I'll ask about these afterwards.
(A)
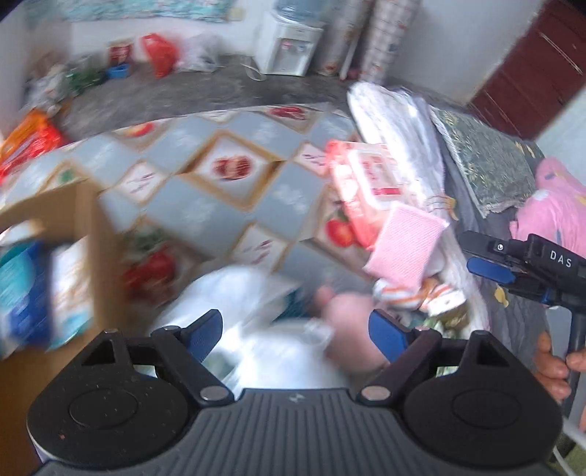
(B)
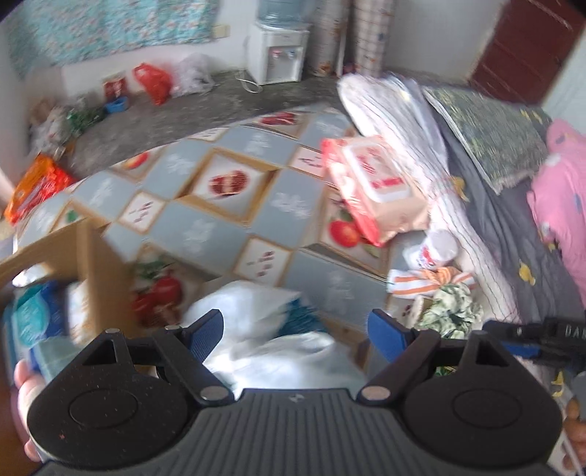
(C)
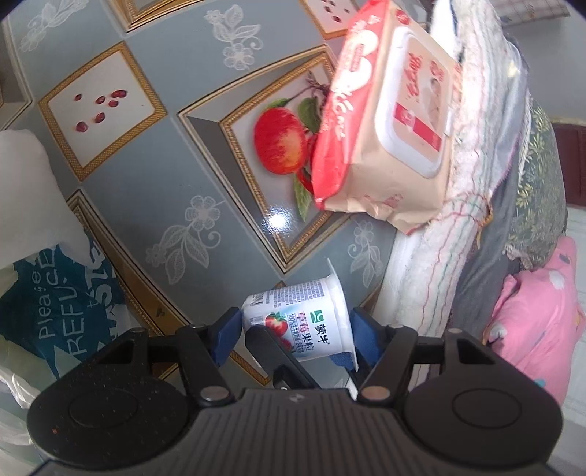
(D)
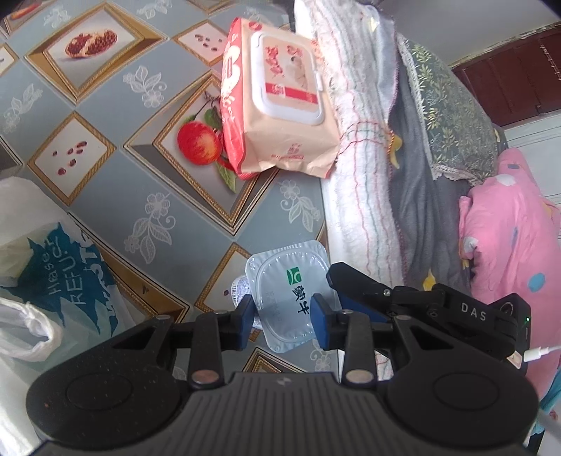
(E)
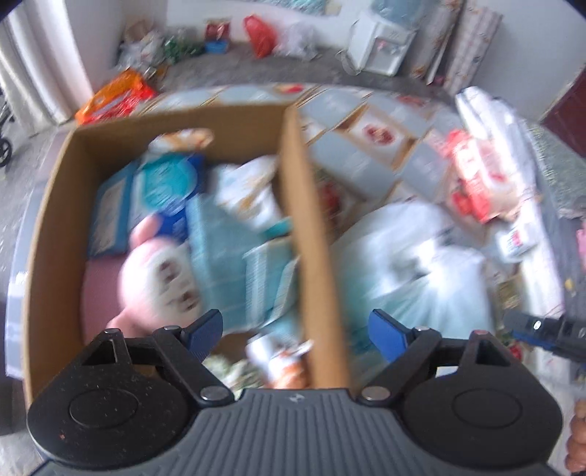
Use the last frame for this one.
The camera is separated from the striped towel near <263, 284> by 25.6 cm.
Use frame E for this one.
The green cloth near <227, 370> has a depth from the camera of 23.9 cm.
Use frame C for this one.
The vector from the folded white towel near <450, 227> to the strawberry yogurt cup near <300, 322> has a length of 15.1 cm.
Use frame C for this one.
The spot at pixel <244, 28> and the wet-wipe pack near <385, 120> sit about 11.7 cm from each other.
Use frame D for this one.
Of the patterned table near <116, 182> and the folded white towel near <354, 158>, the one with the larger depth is the folded white towel.
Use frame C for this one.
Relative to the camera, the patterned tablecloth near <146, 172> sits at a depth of 13.7 cm.
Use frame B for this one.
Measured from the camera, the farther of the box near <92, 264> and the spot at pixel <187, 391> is the box near <92, 264>.
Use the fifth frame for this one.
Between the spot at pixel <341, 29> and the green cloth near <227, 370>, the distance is 179.6 cm.
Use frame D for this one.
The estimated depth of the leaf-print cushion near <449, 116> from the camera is 36.6 cm.
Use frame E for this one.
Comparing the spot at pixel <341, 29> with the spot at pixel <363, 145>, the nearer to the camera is the spot at pixel <363, 145>.
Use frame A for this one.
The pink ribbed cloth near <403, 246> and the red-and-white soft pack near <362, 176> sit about 12.6 cm from each other.
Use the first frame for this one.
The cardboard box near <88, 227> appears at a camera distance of 18.9 cm.
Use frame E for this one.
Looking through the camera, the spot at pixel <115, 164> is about 29.9 cm away.
